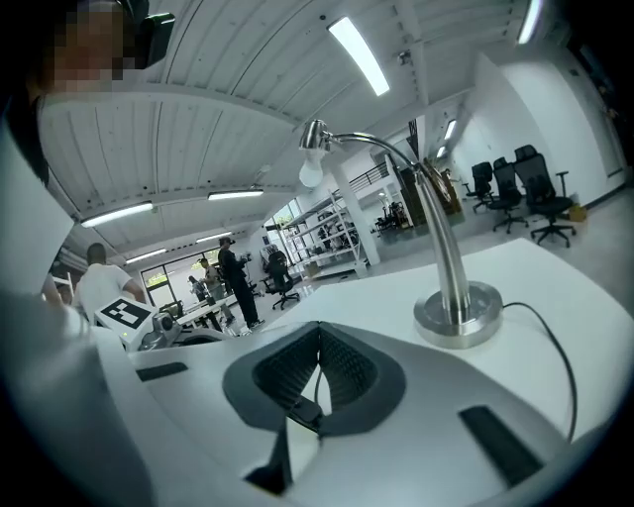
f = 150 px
Depth to point (207, 213), please. Answer in a sentence. Answer: Relative to the camera, point (207, 213) sits at a depth of 3.44 metres.
I'm trying to tell which is farther from the camera, point (270, 302) or point (261, 224). Answer in a sentence. Answer: Checking point (270, 302) against point (261, 224), the farther from the camera turns out to be point (261, 224).
how far is point (207, 213) from point (337, 219) in real life
Answer in a sentence. Answer: A string stretched from point (337, 219) to point (207, 213) would measure 3.44 metres.
Give me the direct distance from point (192, 184) to point (182, 198). Answer in a sentence. Answer: Taking depth into account, point (192, 184) and point (182, 198) are 0.32 metres apart.
Point (192, 184) or point (200, 149): which one is nearer the camera? Answer in a sentence. Answer: Point (192, 184) and point (200, 149) differ in depth, and the closer of them is point (200, 149).
